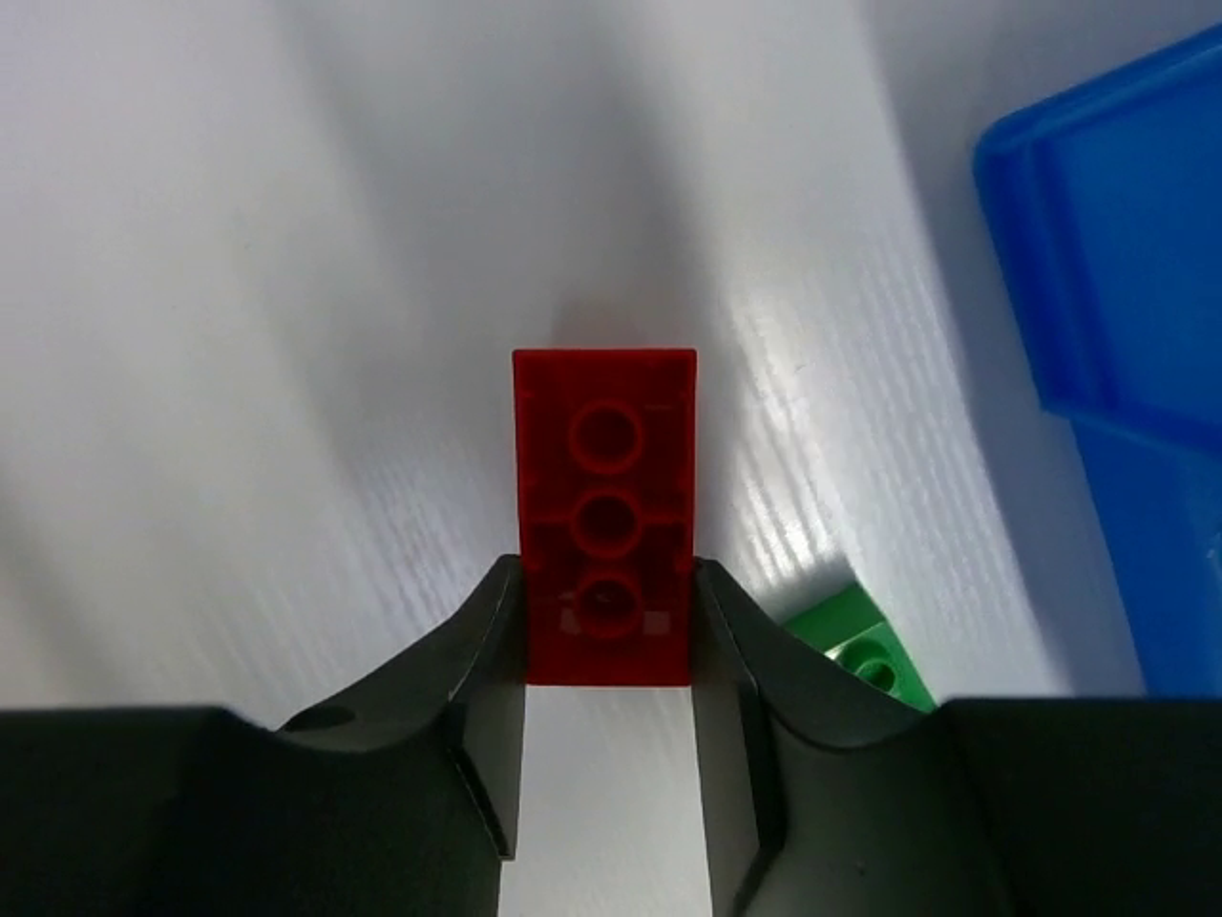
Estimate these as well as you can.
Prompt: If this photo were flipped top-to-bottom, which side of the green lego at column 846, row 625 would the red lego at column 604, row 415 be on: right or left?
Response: left

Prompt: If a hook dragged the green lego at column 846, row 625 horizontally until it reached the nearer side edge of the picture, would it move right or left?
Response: right

